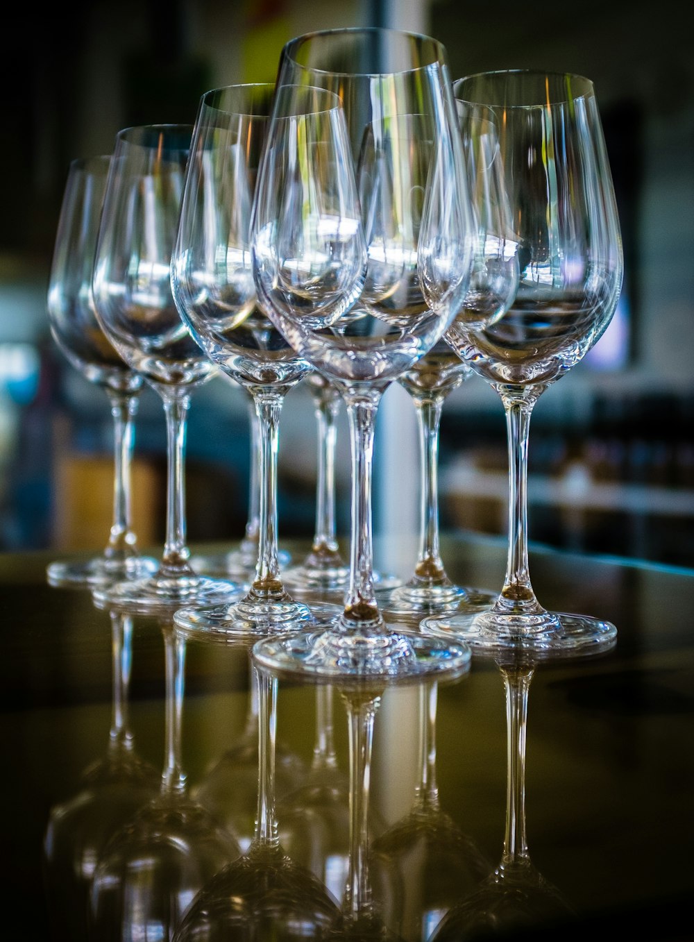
**Could you estimate how far the wine glass rim at (366, 30) is from the camera?**
About 54.7 centimetres.

**Could you estimate how far pixel (273, 169) is from the camera?**
About 57.3 centimetres.

**How much distance separates the camera from the wine glass base at (363, 654)?**
About 56.8 centimetres.

**Range to the wine glass at (384, 284)?**
About 56.5 centimetres.

**From where this photo was taken, how far away is pixel (362, 343)?**
About 57.5 centimetres.

**Along the viewing direction, how far away is pixel (248, 770)?**
About 47.5 centimetres.

**What distance is pixel (422, 152) from the camera at?**
About 56.4 centimetres.

